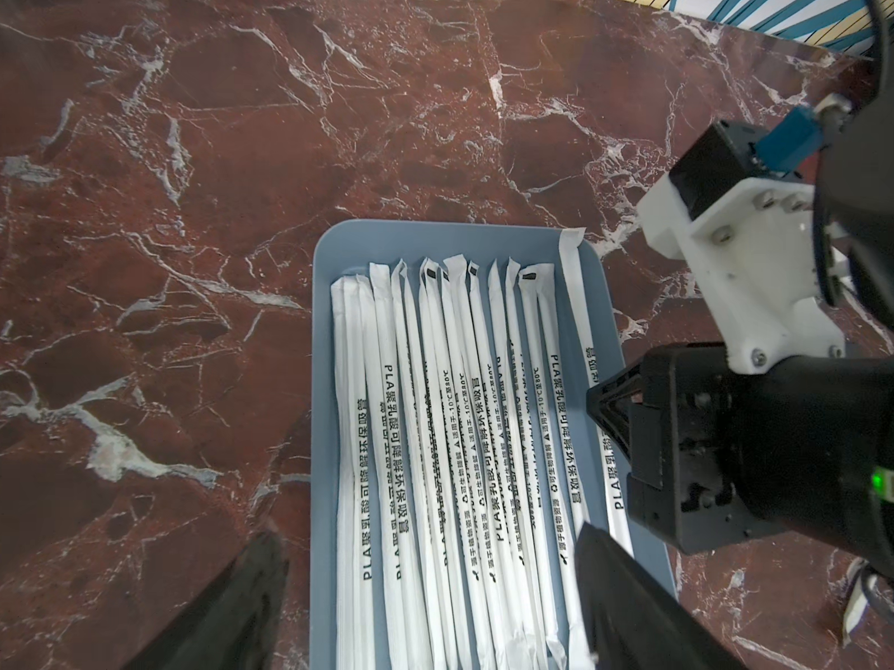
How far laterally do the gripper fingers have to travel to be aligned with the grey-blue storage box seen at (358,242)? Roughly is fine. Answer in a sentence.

The horizontal offset in the image from the tool tip to the grey-blue storage box is 2in to the left.

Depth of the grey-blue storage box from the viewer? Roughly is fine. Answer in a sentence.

In camera coordinates, the grey-blue storage box has a depth of 9in.

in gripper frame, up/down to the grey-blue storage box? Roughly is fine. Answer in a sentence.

Measured in the wrist cam image, the grey-blue storage box's vertical distance from the end effector's aim line is 1in up.

